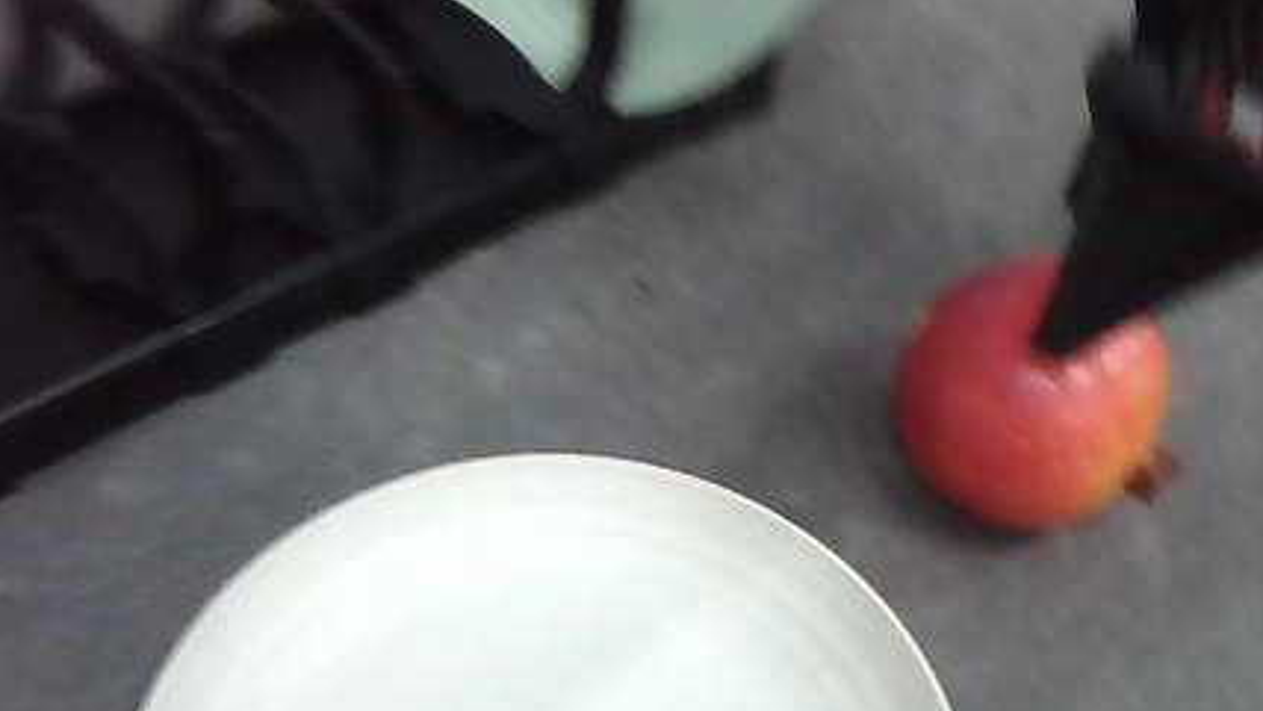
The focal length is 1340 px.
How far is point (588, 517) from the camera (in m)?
0.383
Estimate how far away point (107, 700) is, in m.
0.342
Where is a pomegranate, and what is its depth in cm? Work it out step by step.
Pixel: (1031, 435)
Edges: (900, 437), (1166, 348)
Span in pixels = sqrt((1166 - 900)**2 + (437 - 348)**2) = 280 px
Physical span ~ 8.3 cm
Depth = focal length * physical span / span in pixels = 1340 * 8.3 / 280 = 39.7 cm
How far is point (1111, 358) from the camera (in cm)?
38.5
